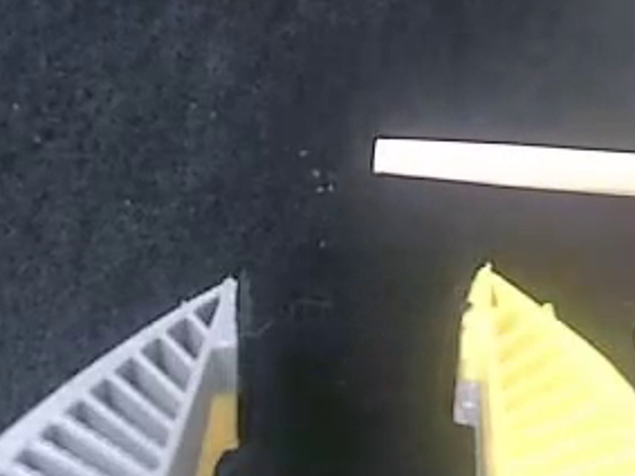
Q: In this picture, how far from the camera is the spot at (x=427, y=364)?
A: ~13.6 centimeters
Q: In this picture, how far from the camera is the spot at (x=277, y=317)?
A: ~13.7 centimeters
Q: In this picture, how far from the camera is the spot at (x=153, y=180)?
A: ~13.6 centimeters
